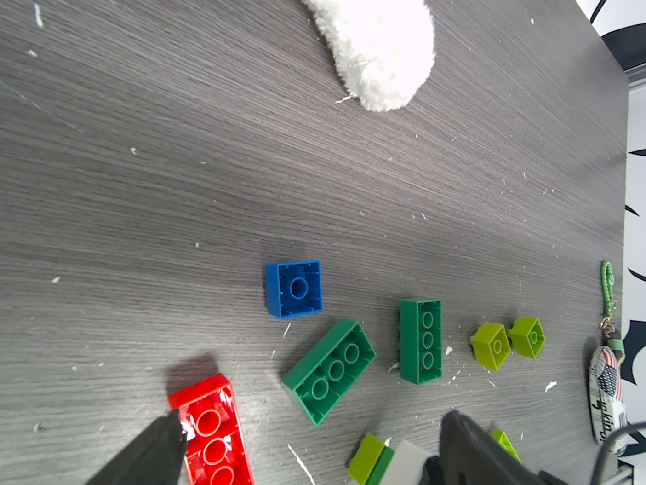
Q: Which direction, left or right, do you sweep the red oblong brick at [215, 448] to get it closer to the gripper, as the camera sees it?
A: Right
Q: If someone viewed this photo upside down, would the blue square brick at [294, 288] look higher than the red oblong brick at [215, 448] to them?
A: No
